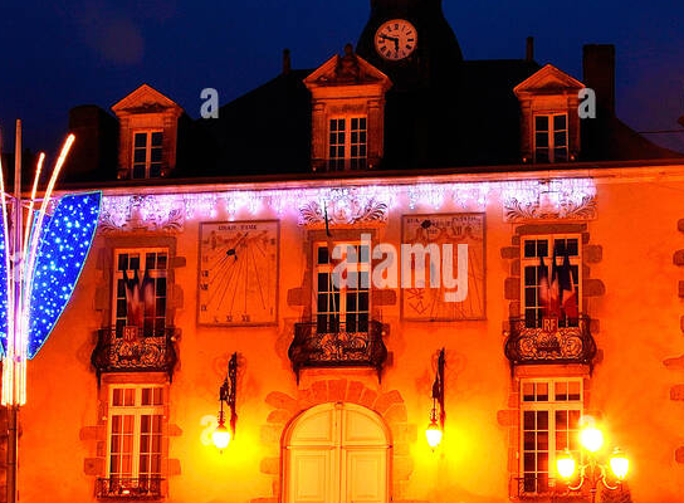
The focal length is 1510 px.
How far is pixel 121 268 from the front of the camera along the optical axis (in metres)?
31.7

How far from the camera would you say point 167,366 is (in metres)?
30.6

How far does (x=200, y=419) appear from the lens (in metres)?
30.4

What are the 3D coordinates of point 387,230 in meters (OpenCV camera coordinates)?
(0.93, -0.41, 30.41)

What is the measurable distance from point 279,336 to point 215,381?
159cm

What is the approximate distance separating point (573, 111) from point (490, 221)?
2786 millimetres

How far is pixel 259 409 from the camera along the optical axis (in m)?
30.2

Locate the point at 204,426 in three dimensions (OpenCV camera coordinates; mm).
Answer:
(-2769, 3534, 30349)

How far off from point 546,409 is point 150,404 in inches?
318

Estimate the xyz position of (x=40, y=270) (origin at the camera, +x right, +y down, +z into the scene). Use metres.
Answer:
(-4.21, 0.28, 21.28)

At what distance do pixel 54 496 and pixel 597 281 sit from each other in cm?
1183

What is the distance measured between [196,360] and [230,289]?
159 centimetres

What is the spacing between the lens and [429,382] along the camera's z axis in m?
29.5

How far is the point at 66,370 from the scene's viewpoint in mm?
31361

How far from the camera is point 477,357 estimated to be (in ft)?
96.4

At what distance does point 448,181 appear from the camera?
98.8ft

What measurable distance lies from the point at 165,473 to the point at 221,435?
147cm

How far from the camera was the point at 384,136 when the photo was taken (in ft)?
103
